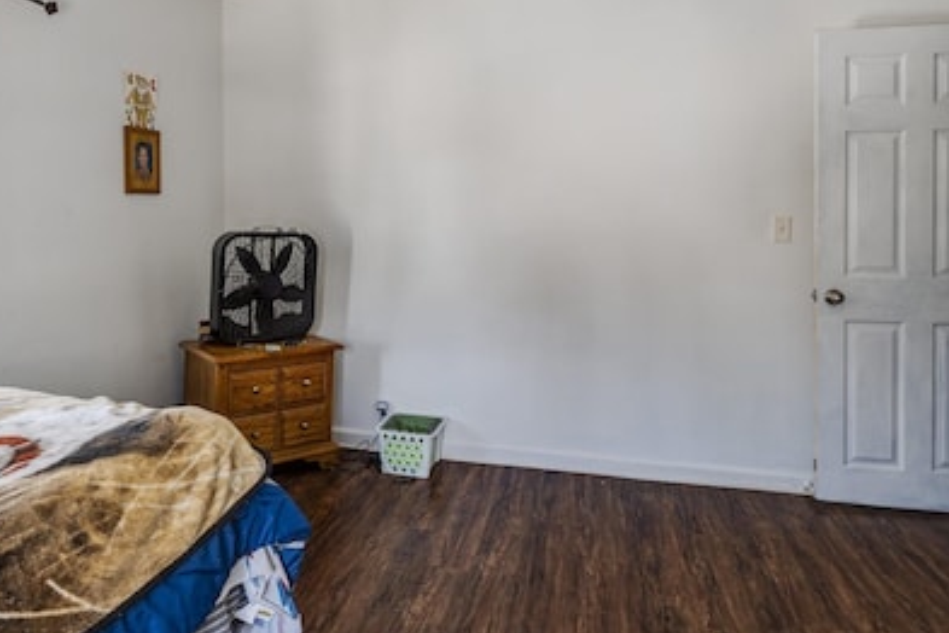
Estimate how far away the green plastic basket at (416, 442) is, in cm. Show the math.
Edge pixels: (378, 446), (442, 446)
Actual size ≈ 30.3 cm
Apparent size = 442 − 378 = 64 px
Focal length ≈ 660 px
Distance = focal length × actual size ÷ apparent size = 660 × 30.3 ÷ 64 = 312.5 cm
